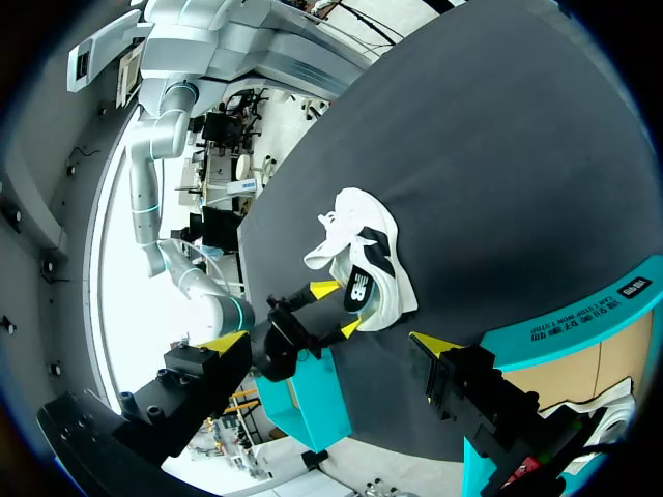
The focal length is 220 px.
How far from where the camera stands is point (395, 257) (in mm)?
394

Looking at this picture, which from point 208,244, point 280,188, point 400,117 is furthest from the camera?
point 208,244

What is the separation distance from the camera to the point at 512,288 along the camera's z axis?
9.43 inches

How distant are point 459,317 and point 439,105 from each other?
0.39m

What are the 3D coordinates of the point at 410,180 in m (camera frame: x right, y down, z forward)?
(0.153, -0.137, 0.376)

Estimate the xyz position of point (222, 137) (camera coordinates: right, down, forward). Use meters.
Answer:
(-1.633, -1.775, 2.700)

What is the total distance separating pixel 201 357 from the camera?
0.06m

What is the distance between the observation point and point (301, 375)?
0.49 m

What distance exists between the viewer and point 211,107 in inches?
23.37

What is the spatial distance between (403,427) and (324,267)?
463 mm

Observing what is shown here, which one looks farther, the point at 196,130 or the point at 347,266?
the point at 196,130

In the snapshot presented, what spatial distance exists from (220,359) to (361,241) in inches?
12.76

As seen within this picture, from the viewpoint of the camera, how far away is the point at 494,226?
262 mm

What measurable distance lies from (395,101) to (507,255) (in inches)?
14.95

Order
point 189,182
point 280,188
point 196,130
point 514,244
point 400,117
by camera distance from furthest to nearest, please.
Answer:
point 189,182 > point 196,130 > point 280,188 > point 400,117 > point 514,244

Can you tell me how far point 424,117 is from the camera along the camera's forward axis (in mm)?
336

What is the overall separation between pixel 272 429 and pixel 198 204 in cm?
378.4

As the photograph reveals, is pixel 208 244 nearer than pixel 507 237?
No

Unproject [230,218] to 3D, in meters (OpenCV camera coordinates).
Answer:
(-1.173, -0.412, 2.387)

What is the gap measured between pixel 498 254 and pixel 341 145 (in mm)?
444

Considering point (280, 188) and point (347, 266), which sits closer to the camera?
point (347, 266)

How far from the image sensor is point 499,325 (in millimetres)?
251

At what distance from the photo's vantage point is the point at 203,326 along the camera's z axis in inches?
12.51
